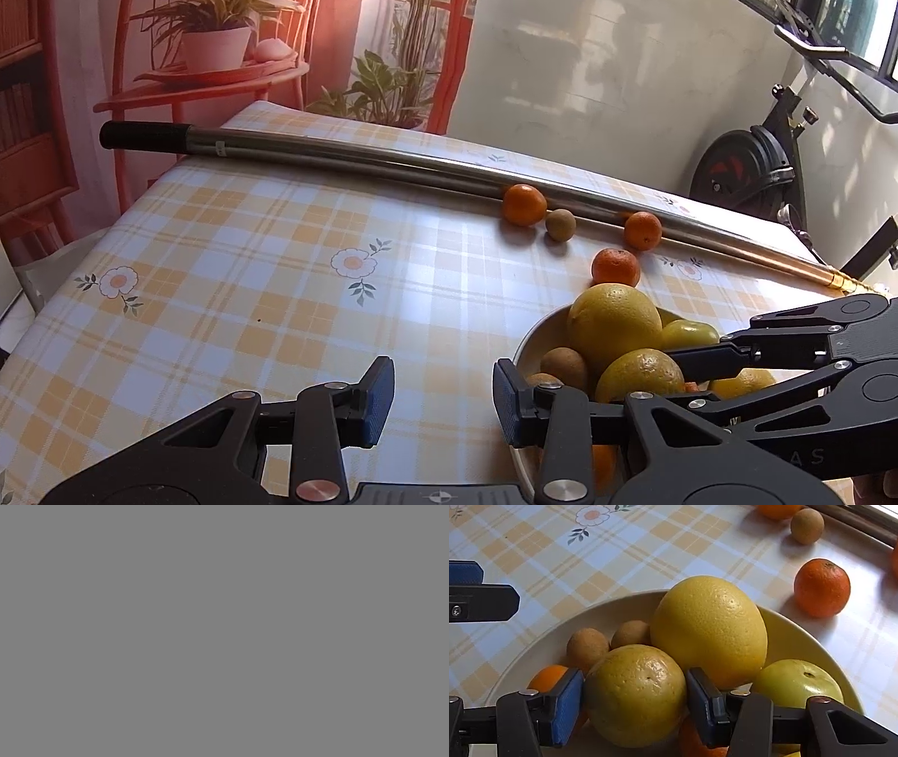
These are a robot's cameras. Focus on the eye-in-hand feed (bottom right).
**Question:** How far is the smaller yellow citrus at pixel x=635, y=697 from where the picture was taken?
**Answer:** 12.1 centimetres

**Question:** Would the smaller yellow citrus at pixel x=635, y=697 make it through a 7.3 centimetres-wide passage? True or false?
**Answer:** true

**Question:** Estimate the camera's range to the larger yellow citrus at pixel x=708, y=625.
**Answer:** 16.5 centimetres

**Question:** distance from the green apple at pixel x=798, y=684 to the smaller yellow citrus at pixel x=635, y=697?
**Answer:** 7.5 centimetres

